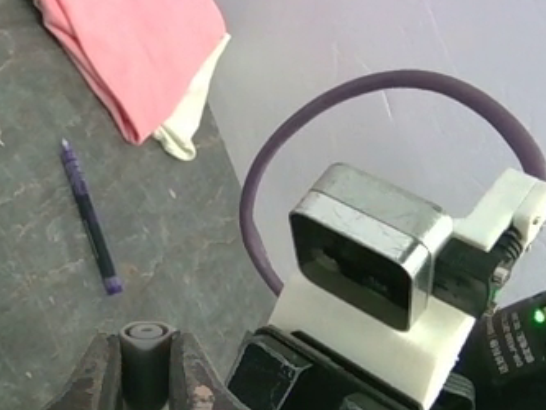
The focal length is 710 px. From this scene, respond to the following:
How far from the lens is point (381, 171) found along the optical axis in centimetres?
75.5

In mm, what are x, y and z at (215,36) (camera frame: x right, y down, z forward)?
(-62, -171, 740)

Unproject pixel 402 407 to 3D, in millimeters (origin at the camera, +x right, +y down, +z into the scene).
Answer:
(38, 60, 215)

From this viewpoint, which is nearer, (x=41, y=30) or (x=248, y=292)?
(x=41, y=30)

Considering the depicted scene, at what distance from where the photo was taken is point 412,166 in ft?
2.44

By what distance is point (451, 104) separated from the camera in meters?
0.73

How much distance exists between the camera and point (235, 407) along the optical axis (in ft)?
0.34

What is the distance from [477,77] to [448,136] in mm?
60

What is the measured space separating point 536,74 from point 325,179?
541mm

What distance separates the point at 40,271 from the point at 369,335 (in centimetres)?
27.2

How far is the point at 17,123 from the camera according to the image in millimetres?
475

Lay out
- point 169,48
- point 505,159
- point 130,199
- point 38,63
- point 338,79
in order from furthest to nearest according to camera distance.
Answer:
point 338,79
point 505,159
point 169,48
point 130,199
point 38,63

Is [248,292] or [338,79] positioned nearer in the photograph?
[248,292]

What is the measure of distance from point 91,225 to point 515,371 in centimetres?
31.9

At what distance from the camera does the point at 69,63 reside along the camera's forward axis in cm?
56.6

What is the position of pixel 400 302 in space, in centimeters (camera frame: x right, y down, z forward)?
(3.7, 2.9, 21.6)

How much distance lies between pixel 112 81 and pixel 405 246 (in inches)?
16.57

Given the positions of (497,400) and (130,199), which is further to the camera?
(130,199)

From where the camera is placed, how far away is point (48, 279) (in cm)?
44.1

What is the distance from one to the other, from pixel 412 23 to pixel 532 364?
1.734ft

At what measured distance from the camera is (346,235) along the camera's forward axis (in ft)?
0.68

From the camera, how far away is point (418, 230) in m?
0.21

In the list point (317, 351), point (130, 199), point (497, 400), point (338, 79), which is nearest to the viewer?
point (317, 351)
